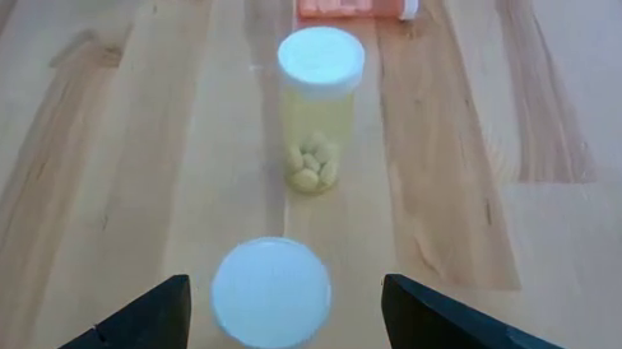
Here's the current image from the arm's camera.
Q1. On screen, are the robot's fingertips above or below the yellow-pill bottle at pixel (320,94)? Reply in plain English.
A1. The robot's fingertips appear below the yellow-pill bottle at pixel (320,94) in the picture.

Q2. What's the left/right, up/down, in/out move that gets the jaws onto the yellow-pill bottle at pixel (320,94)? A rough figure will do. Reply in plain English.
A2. Your fingertips get to the yellow-pill bottle at pixel (320,94) if you move the hand 1 centimetre to the right, 5 centimetres up and 4 centimetres forward.

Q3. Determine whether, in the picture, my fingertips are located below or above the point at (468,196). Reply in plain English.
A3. In the picture, the fingertips are below the point at (468,196).

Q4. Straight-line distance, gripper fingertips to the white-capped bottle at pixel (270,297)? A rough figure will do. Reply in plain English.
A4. The distance from the fingertips to the white-capped bottle at pixel (270,297) is 2 centimetres.

